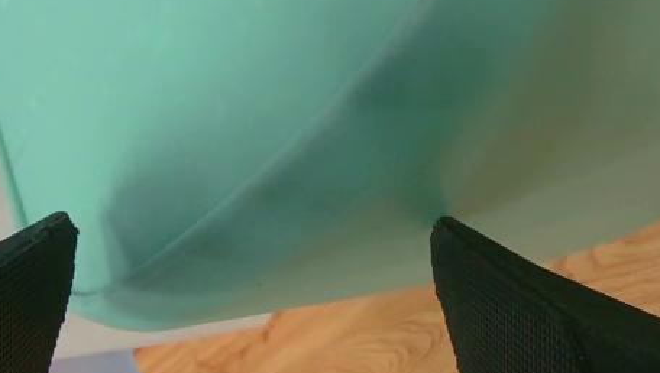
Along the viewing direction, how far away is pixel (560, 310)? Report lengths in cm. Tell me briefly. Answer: Pixel (560, 310) lies at roughly 9.3 cm from the camera.
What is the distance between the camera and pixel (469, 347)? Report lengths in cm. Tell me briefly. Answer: The depth of pixel (469, 347) is 12.8 cm.
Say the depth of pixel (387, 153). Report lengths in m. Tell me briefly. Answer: Seen from the camera, pixel (387, 153) lies at a depth of 0.112 m.
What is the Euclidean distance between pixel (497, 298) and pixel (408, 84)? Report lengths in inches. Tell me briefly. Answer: A string stretched from pixel (497, 298) to pixel (408, 84) would measure 1.6 in.
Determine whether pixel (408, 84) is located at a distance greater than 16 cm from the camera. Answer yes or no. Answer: No
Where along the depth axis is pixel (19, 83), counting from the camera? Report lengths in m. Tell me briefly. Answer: The range from the camera to pixel (19, 83) is 0.162 m.
